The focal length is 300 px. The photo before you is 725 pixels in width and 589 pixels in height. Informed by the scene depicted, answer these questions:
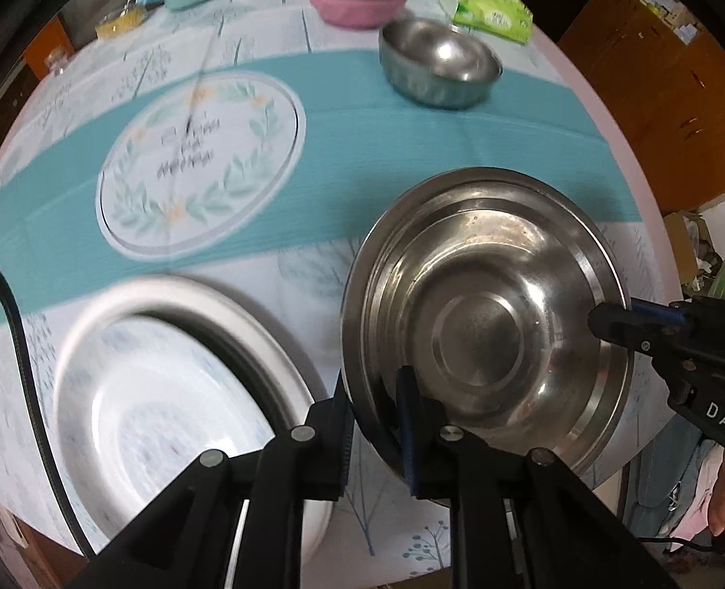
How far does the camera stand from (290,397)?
15.3 cm

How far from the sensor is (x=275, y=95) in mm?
217

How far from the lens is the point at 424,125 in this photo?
22.4 centimetres

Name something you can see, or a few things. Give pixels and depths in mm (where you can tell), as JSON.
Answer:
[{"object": "wide steel bowl", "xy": [485, 332], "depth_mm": 153}, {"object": "pink bowl", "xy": [355, 2]}, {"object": "white plate", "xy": [163, 410], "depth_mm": 143}, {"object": "teal-and-white tree-print cloth", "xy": [422, 128], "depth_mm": 223}, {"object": "green tissue pack", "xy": [490, 8]}, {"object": "smaller steel bowl", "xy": [439, 62], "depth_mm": 211}]

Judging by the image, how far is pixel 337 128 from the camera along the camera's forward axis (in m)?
0.21

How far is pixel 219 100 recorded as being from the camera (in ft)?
0.69

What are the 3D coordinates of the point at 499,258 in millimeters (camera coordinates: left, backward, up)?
(-73, -148, 19)

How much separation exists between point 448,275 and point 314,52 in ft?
0.92

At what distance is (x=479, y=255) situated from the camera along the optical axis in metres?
0.15

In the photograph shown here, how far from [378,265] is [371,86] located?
0.715ft

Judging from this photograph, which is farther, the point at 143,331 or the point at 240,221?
the point at 240,221

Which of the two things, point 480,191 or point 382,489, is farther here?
point 382,489

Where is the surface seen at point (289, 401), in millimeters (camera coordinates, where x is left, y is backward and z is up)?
(40, -153, -58)

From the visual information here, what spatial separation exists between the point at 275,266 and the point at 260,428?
99 millimetres

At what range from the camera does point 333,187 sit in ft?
0.66

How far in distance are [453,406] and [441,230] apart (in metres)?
0.09

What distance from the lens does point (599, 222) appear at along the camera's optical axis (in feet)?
0.75
